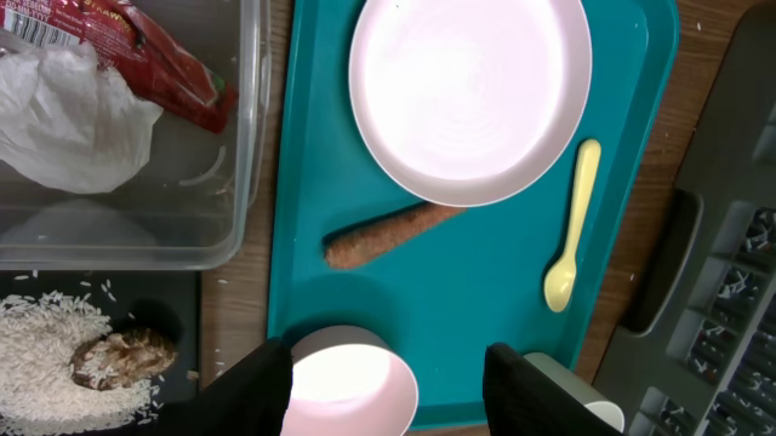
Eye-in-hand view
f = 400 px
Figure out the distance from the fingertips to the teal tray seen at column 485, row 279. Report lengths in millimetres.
276

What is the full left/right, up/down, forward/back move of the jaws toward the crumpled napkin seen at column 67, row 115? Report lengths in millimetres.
168 left, then 31 up, then 136 forward

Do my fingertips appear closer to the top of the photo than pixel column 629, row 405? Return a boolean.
True

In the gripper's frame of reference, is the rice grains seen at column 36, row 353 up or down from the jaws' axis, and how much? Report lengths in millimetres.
130 down

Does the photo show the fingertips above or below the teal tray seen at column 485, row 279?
Below

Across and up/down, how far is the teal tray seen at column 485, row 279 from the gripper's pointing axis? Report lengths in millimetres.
87 right, then 133 down

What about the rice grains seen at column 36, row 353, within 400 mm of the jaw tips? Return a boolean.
True

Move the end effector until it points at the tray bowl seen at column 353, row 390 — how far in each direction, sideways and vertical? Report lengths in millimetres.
31 left, then 213 down

